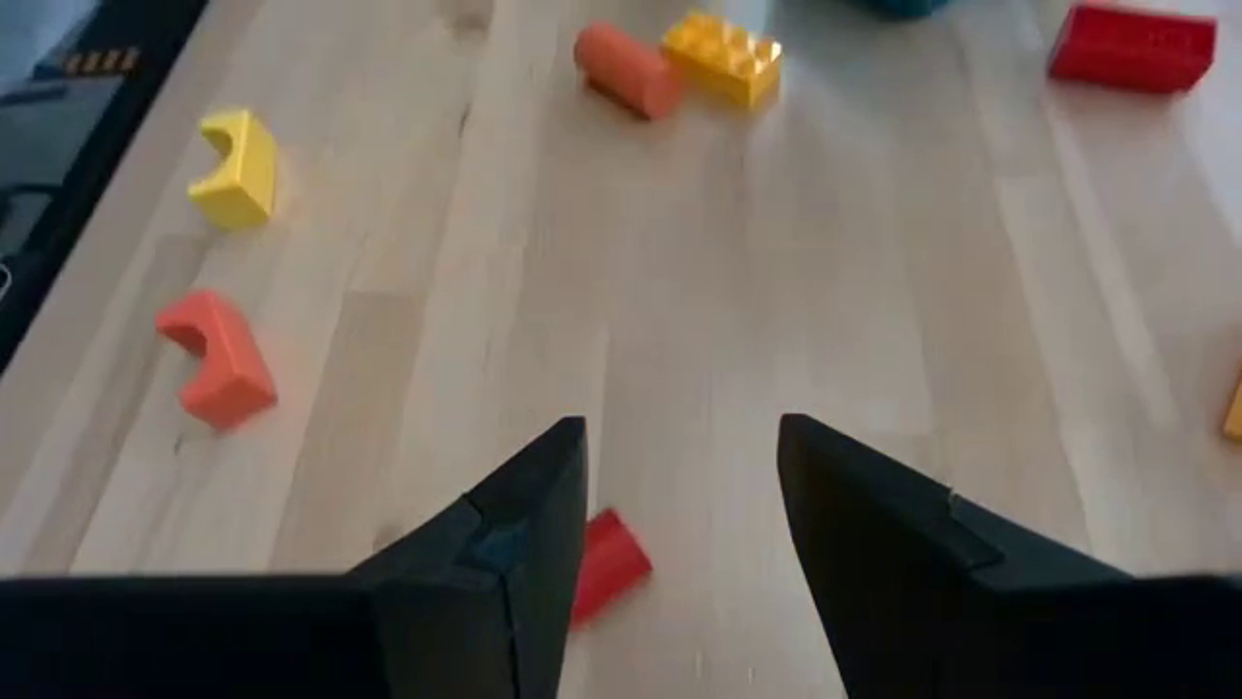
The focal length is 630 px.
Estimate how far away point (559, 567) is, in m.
0.08
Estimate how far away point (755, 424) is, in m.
0.27
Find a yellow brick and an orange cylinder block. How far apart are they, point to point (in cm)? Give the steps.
Yellow brick: at (726, 59), depth: about 34.6 cm
Orange cylinder block: at (627, 68), depth: about 34.7 cm
Offset in the image plane: about 5.5 cm
Depth offset = 34.7 - 34.6 = 0.1 cm
Total distance = sqrt(offset in the image plane^2 + depth offset^2) = sqrt(5.5^2 + 0.1^2) = 5.5 cm
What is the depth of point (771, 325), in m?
0.29
